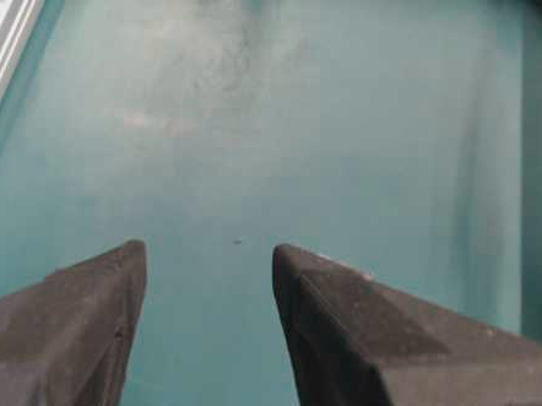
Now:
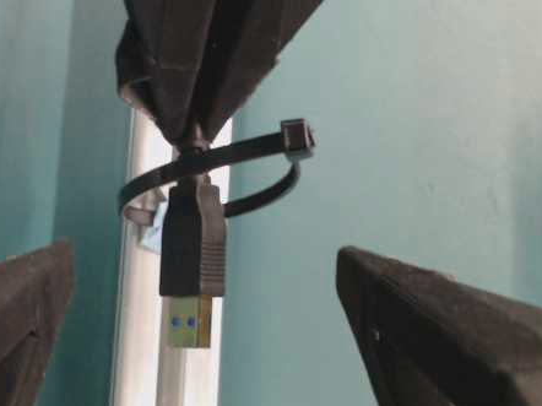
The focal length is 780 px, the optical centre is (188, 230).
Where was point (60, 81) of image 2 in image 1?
[517, 192]
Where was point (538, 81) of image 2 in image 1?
out of view
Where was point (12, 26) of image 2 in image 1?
[475, 149]
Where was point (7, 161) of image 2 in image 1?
[479, 248]
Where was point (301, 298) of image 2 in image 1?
out of view
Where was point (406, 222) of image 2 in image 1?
out of view
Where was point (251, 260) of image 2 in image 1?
out of view
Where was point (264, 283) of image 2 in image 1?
out of view
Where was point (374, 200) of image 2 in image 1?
out of view
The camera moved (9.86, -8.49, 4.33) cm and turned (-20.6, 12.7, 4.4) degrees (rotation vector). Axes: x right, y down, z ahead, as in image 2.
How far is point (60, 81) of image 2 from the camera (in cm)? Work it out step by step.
Same point in image 1: (517, 192)
Lens distortion: small
Without the rotation = (517, 192) rotated by (20.6, -12.7, -4.4) degrees = (331, -115)
Parallax in x = 331 - 60 = 271 px
Pixels from centre = 331 - 188 = 143 px
Depth = (focal length × move right - pixels from centre × move ahead) / parallax = (780 × 9.86 - 143 × 4.33) / 271 = (7690.8 - 619.19) / 271 = 7071.61 / 271 = 26.1 cm
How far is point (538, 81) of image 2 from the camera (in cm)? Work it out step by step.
Same point in image 1: out of view, so can't triangulate
Depth by eye ≈ 29.4 cm
